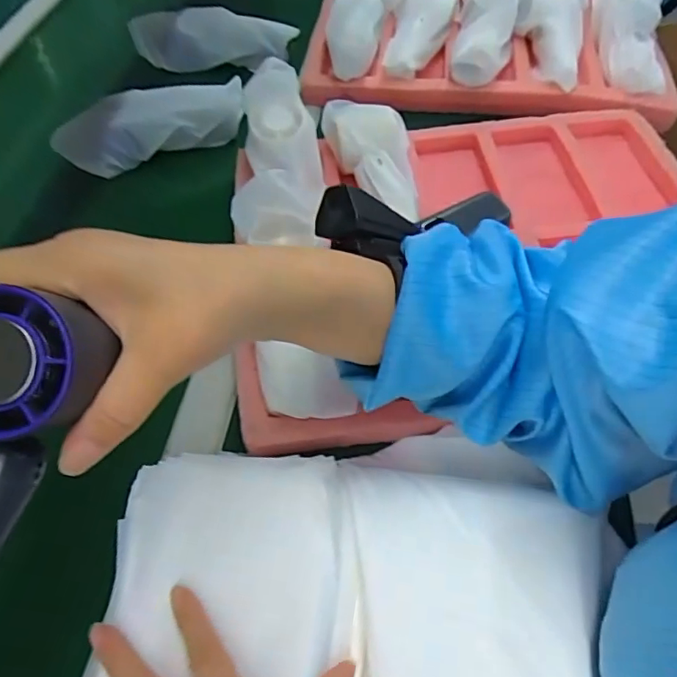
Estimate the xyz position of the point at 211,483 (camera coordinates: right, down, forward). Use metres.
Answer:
(-0.076, 0.087, 0.326)

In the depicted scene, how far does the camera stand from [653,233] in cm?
24.5

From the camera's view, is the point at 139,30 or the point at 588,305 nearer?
the point at 588,305

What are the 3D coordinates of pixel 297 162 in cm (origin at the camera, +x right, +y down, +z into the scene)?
(-3.7, -15.9, 49.1)

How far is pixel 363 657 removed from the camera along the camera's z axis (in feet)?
0.981

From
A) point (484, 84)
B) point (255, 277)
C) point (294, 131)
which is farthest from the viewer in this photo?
point (484, 84)

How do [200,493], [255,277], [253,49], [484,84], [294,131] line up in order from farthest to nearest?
1. [253,49]
2. [484,84]
3. [294,131]
4. [200,493]
5. [255,277]

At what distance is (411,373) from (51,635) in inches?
20.89

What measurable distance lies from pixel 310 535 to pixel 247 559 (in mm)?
38

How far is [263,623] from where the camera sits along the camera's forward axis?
0.282 meters

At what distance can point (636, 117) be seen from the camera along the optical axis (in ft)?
1.880

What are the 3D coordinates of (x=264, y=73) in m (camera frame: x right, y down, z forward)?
(-0.069, -0.249, 0.509)

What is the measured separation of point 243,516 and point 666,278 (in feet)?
0.807

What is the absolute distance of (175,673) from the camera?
270mm

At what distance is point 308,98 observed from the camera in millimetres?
616

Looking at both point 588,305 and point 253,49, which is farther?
point 253,49

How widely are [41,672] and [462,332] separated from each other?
0.564 m

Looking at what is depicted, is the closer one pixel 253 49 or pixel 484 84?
pixel 484 84

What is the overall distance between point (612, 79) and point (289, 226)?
0.435m

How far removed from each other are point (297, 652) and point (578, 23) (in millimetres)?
689

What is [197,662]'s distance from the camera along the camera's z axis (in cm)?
27.3

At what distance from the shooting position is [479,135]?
1.839 ft

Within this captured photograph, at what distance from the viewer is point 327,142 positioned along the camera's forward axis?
1.777 feet
